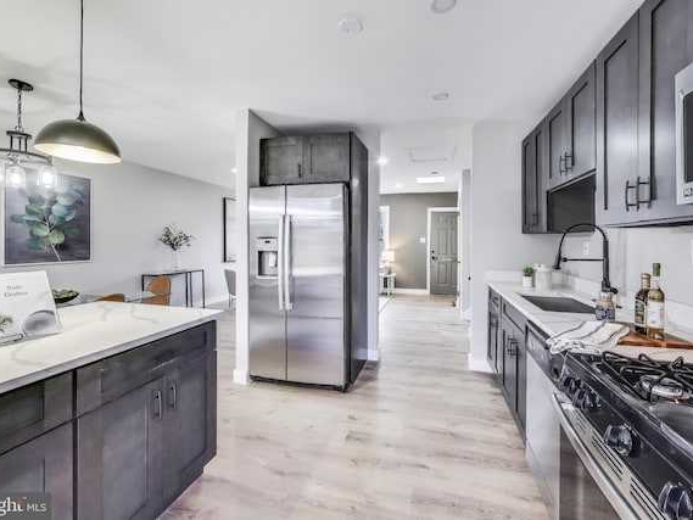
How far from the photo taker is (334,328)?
2898 mm

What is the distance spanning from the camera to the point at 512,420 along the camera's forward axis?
7.73ft

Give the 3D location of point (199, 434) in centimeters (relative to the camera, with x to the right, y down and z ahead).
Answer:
(-79, 93, 175)

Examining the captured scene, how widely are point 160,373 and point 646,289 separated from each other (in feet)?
7.43

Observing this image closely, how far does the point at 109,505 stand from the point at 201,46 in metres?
2.45

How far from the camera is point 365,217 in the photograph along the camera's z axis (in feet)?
11.6

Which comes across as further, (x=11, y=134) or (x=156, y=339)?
(x=11, y=134)

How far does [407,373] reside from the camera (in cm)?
331

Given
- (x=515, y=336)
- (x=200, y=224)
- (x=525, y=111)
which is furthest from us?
(x=200, y=224)

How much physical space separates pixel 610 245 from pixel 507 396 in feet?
4.46

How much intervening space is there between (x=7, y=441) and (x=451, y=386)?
2889mm

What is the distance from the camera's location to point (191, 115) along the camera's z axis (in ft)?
10.7

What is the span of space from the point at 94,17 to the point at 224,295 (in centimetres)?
616

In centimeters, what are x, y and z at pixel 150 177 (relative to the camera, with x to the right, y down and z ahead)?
(-331, -140, 556)

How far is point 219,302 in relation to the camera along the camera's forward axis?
7162mm

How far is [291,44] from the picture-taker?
2.04 m

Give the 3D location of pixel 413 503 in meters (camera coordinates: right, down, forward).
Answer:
(0.35, 1.26, 1.65)

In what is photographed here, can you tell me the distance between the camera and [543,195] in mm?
2657

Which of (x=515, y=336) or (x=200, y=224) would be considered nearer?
(x=515, y=336)

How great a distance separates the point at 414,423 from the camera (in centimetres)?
239

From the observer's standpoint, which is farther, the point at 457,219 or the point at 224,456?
the point at 457,219

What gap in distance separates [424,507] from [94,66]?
3.50m

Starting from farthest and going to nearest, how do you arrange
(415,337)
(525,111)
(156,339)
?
(415,337) → (525,111) → (156,339)
